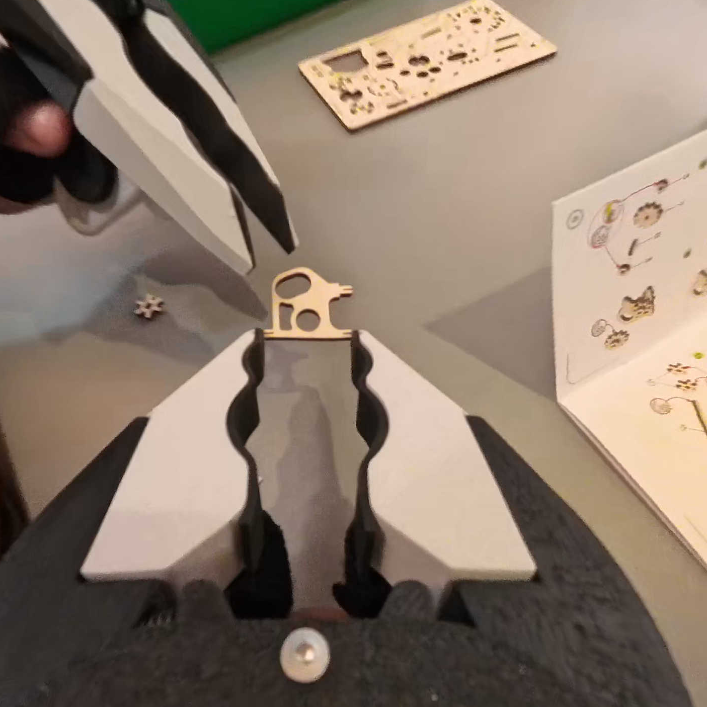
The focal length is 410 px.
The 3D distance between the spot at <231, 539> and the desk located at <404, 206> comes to 23 cm.
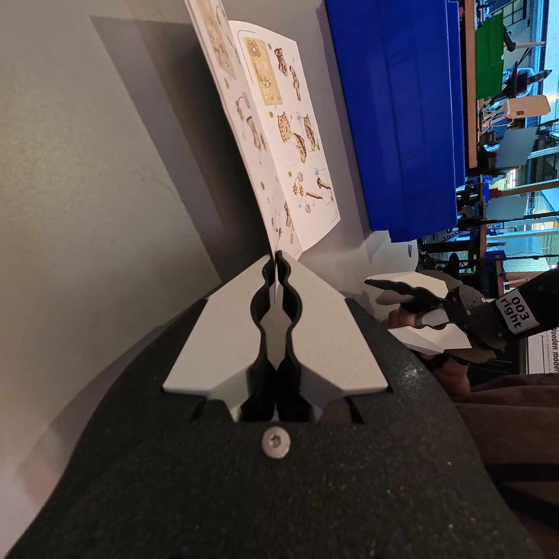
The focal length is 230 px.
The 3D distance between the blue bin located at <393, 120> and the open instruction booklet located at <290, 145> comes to 15 cm.
